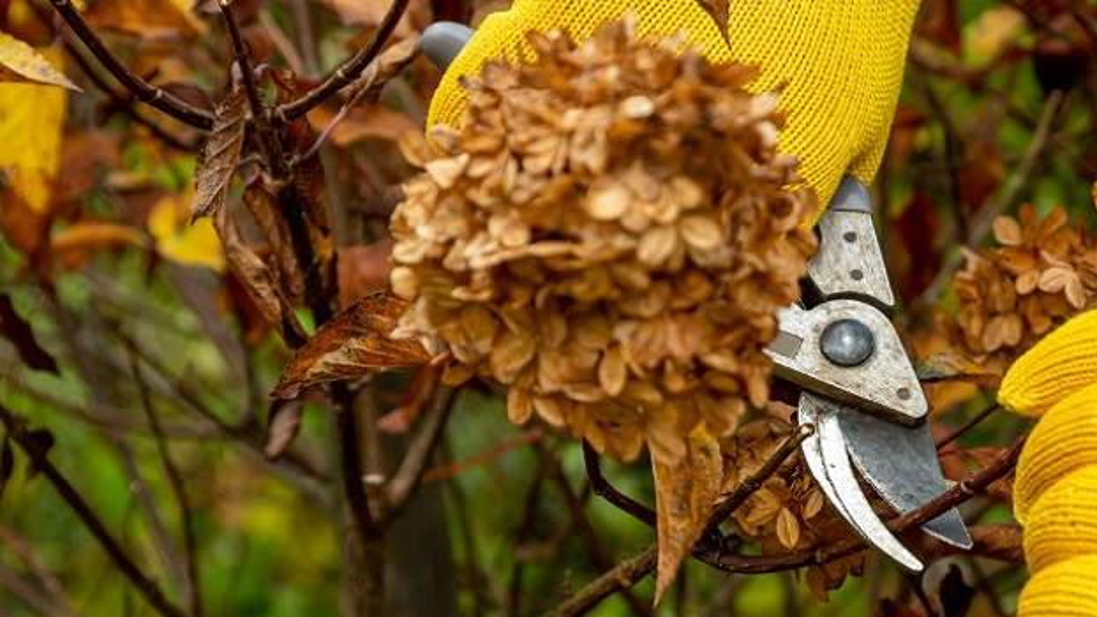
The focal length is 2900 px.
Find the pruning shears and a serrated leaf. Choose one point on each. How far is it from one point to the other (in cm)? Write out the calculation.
Pruning shears: at (840, 371), depth ≈ 84.1 cm
Serrated leaf: at (353, 348), depth ≈ 84.1 cm
Difference across the image ≈ 14.1 cm
Depth difference = 84.1 - 84.1 = 0.0 cm
Straight-line distance = √(difference across the image² + depth difference²) = √(14.1² + 0.0²) = 14.1 cm
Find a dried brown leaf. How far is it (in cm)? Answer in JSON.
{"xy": [685, 501], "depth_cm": 78.2}
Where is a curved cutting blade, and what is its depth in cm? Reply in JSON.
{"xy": [843, 480], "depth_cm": 82.5}
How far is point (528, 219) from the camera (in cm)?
71.1
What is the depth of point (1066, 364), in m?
0.792
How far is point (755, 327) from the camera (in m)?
0.723
